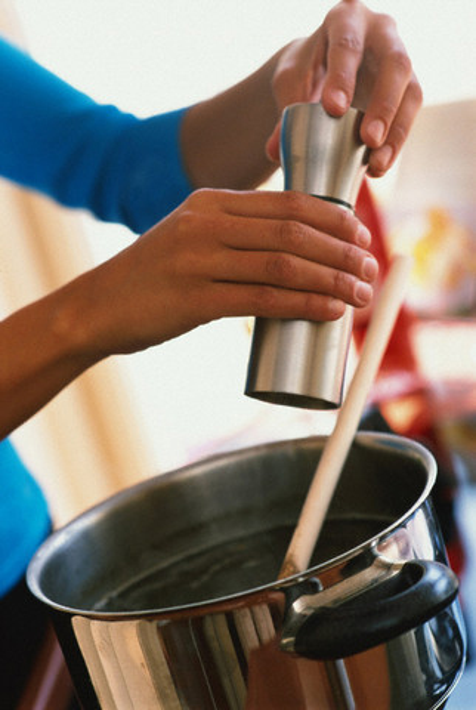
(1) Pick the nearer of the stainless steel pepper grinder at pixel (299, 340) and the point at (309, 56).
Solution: stainless steel pepper grinder at pixel (299, 340)
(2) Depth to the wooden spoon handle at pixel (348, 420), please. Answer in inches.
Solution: 29.1
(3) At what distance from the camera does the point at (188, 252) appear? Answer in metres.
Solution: 0.730
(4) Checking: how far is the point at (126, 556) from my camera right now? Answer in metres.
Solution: 0.841
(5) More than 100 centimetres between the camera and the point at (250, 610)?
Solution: No
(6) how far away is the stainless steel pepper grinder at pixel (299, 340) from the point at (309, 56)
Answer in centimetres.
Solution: 24.1
